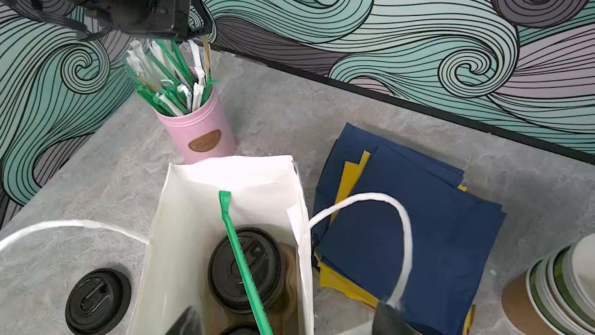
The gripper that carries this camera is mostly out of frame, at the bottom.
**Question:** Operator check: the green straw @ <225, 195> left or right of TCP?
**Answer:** left

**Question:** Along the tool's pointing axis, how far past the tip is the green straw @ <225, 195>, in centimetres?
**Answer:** 18.1

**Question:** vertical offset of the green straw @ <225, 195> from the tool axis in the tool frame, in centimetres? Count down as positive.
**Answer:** 7.5

